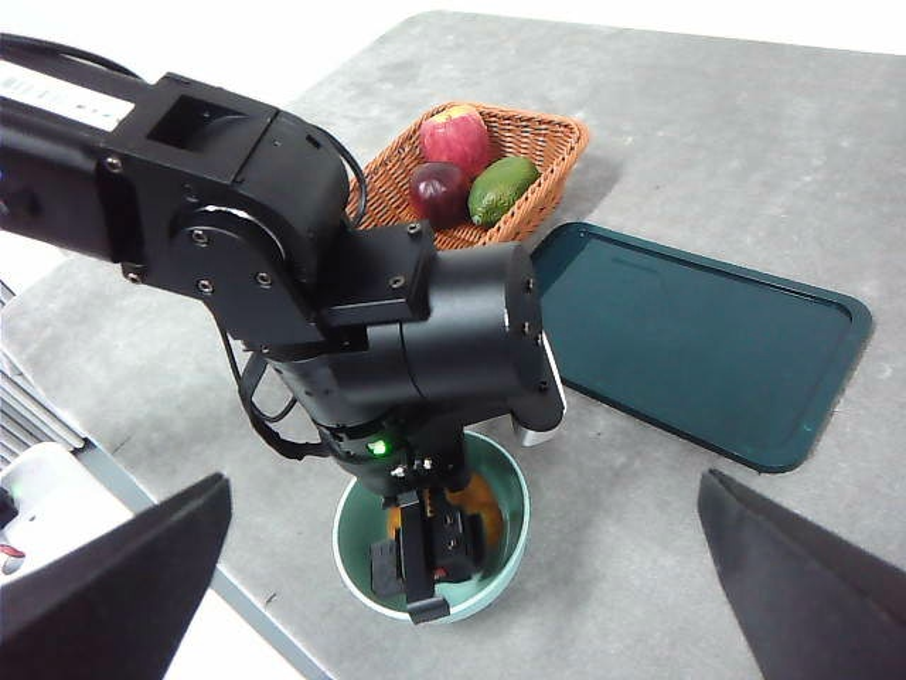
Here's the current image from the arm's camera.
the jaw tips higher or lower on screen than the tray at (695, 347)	Lower.
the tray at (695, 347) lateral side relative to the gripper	Right.
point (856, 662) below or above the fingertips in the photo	Below.
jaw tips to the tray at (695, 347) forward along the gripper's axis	0.34 m.
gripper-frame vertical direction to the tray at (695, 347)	Down.
